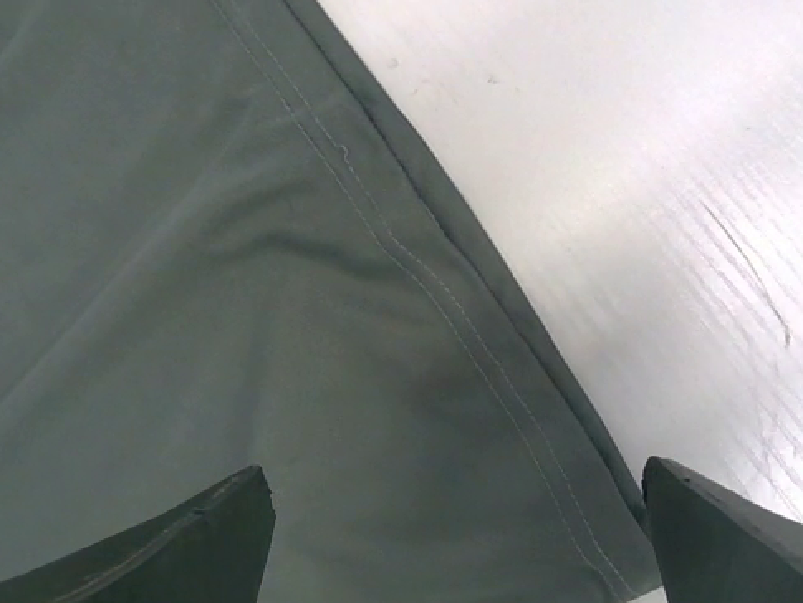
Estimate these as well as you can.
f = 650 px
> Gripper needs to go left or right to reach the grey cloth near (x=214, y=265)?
left
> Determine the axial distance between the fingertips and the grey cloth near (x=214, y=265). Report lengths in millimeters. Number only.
117
